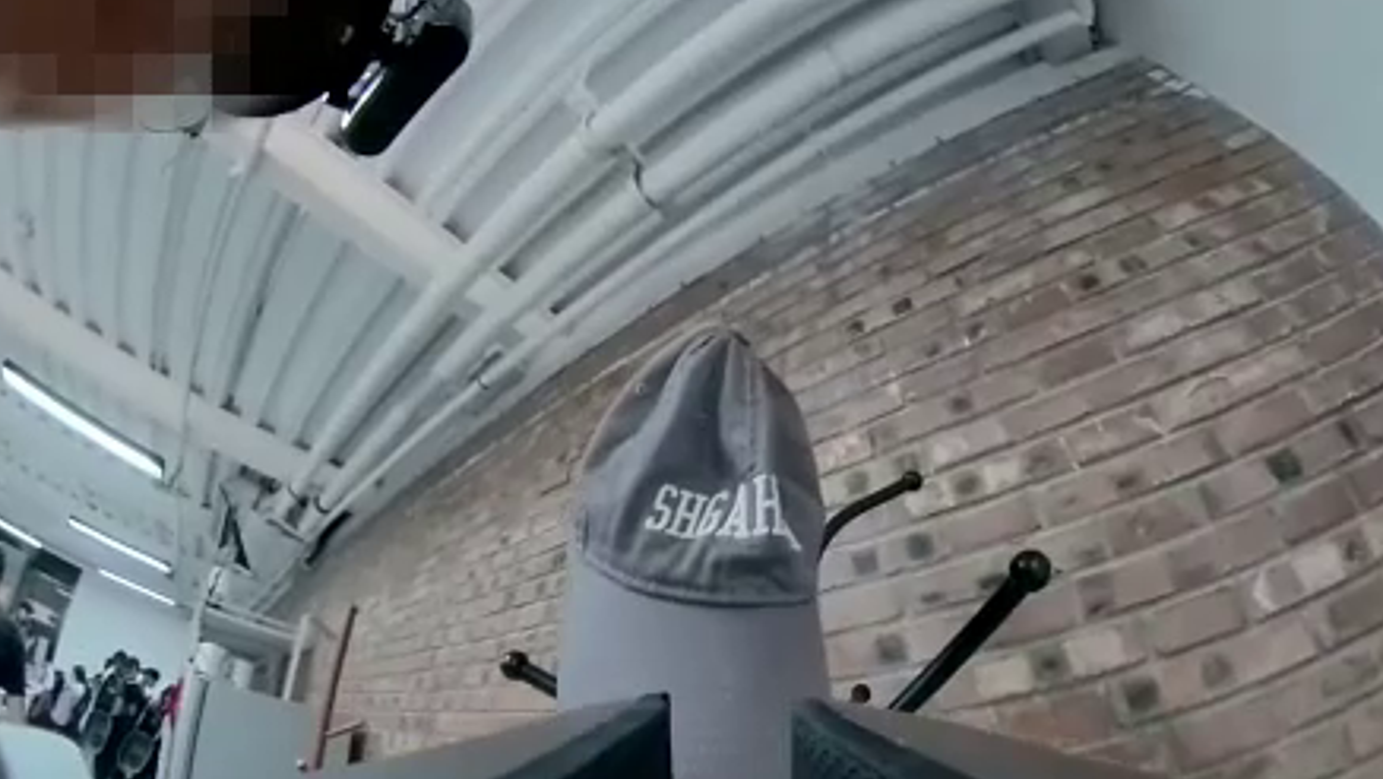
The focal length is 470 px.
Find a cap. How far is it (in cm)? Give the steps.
Location: (697, 498)
Endpoints: (571, 573), (814, 573)
Span in pixels = 814 - 571 = 243 px
Actual span ≈ 10.8 cm
Depth = focal length * actual span / span in pixels = 470 * 10.8 / 243 = 20.9 cm
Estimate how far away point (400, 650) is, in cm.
134.3
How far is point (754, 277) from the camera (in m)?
1.09
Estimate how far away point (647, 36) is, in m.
0.99
